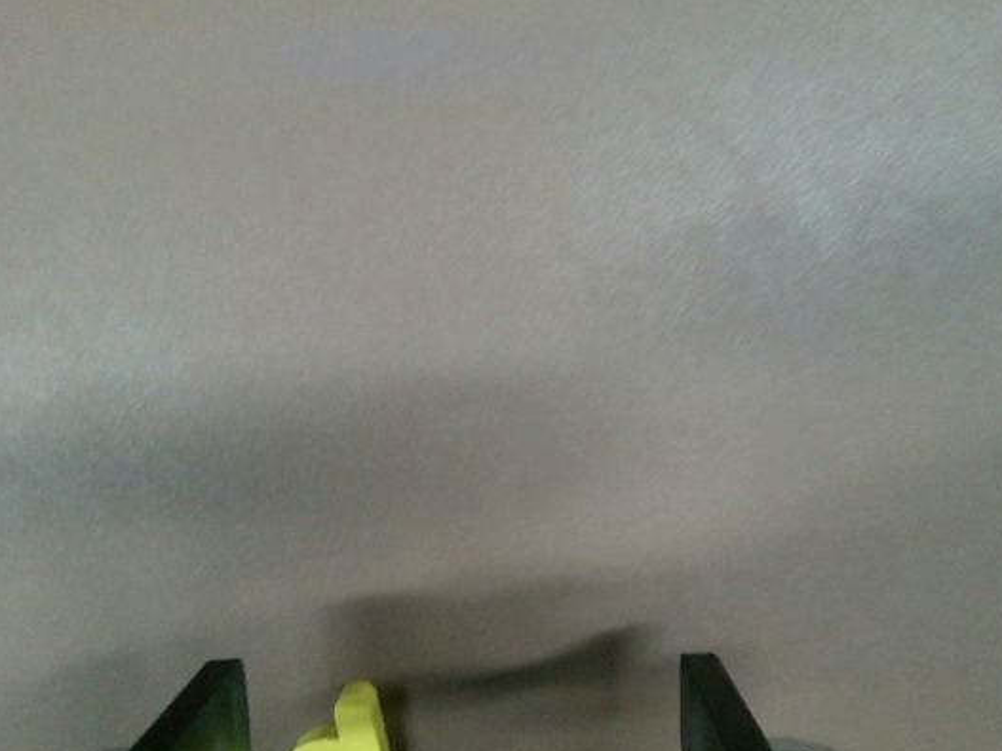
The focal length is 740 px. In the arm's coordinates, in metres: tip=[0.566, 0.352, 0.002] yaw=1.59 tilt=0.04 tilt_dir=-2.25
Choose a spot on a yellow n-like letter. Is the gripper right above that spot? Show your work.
Yellow n-like letter: pixel (350, 748)
Spot straight below the gripper: (468, 651)
Offset right in the picture ≈ -0.026 m
Offset up in the picture ≈ -0.018 m
Picture right, in the arm's axes = (cos(yaw), sin(yaw)) = (cos(1.59), sin(1.59)) = (-0.019, 1.000)
Picture up, in the arm's axes = (-sin(yaw), cos(yaw)) = (-1.000, -0.019)
Move = offset right × picture right + offset up × picture up = -0.026 × (-0.019, 1.000) + (-0.018) × (-1.000, -0.019) = (0.018, -0.026) m
Goal = tip + move = (0.566, 0.352) + (0.018, -0.026) = (0.584, 0.326) m
Length of the move = √(0.018² + (-0.026)²) = 0.032 m
Lined up (within 0.02 m)? 0.032 ≥ 0.02, so no
